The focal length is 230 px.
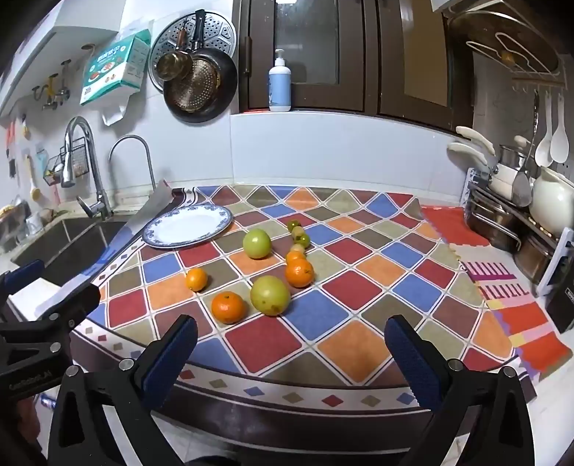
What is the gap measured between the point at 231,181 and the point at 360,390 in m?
0.602

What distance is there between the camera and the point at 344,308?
0.920 ft

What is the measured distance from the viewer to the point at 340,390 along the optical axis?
0.177m

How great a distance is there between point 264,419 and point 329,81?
28.85 inches

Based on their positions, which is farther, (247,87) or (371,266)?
(247,87)

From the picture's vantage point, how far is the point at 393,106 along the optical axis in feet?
1.762

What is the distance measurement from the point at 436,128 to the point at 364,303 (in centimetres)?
61.7

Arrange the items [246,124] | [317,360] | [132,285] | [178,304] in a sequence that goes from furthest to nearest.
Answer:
1. [246,124]
2. [132,285]
3. [178,304]
4. [317,360]

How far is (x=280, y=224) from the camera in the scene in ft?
1.626

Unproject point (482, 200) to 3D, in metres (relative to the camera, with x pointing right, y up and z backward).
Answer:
(0.519, 0.099, -0.432)

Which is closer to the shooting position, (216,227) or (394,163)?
(216,227)

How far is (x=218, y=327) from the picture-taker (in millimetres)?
252

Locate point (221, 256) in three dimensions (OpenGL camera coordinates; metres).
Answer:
(-0.116, -0.040, -0.389)

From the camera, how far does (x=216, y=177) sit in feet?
2.088

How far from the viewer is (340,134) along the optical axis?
0.545 meters

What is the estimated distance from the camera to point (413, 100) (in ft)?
1.697

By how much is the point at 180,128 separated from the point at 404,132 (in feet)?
2.078

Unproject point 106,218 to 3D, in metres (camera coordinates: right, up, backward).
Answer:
(-0.645, 0.066, -0.619)

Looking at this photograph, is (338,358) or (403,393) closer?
(403,393)

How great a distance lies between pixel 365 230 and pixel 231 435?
0.445m

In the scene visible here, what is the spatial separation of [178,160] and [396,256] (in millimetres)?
642

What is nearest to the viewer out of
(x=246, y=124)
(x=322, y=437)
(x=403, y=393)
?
(x=322, y=437)

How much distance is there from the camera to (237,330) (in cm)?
25.0
